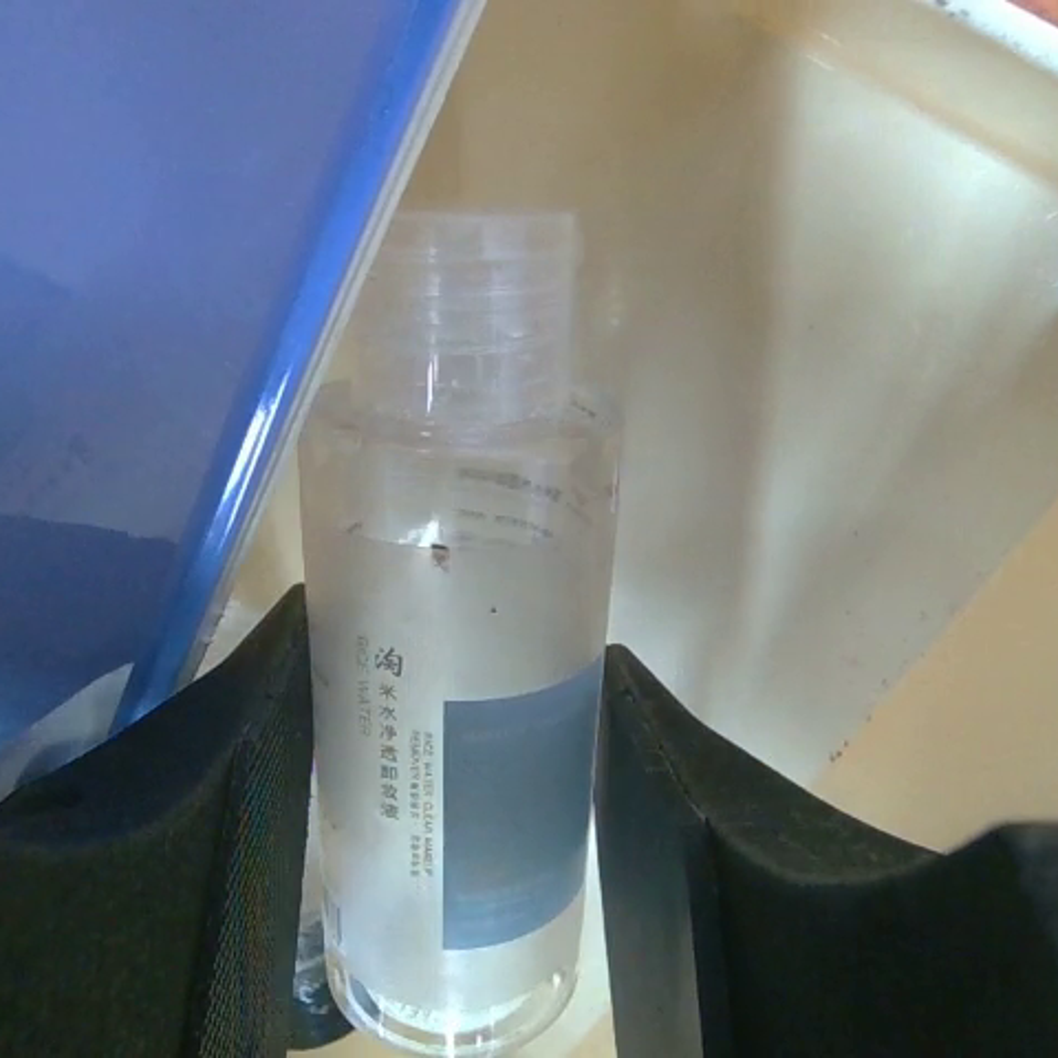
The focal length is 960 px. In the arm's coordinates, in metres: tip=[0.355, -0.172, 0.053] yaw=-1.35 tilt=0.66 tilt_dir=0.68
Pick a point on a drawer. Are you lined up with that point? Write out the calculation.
Drawer: at (946, 397)
Going straight down, the gripper lands at: (481, 657)
Offset right in the image ≈ 0.065 m
Offset up in the image ≈ 0.040 m
Image right, in the arm's axes = (cos(yaw), sin(yaw)) = (cos(-1.35), sin(-1.35)) = (0.219, -0.976)
Image up, in the arm's axes = (-sin(yaw), cos(yaw)) = (0.976, 0.219)
Move = offset right × image right + offset up × image up = 0.065 × (0.219, -0.976) + 0.040 × (0.976, 0.219) = (0.053, -0.055) m
Goal = tip + move = (0.355, -0.172) + (0.053, -0.055) = (0.408, -0.227) m
Distance to move = √(0.053² + (-0.055)²) = 0.076 m
Lined up (within 0.02 m)? 0.076 ≥ 0.02, so no
